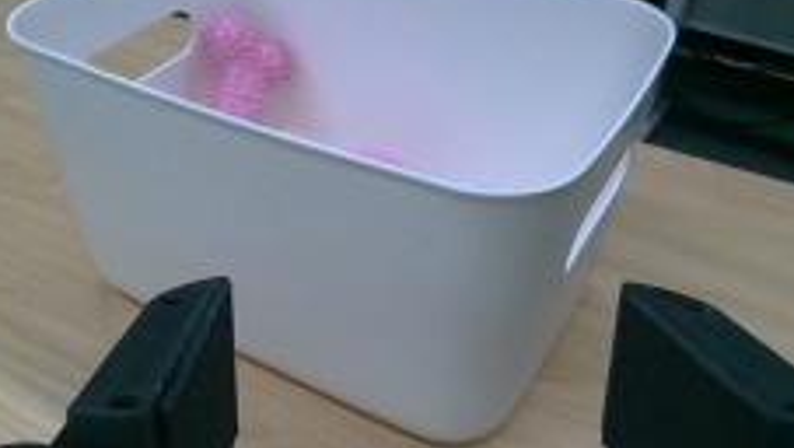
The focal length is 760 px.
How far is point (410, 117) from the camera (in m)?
0.442
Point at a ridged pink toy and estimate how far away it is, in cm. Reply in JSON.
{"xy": [250, 61], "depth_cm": 43.5}
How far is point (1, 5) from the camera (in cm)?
68.6
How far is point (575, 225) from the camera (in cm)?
27.4
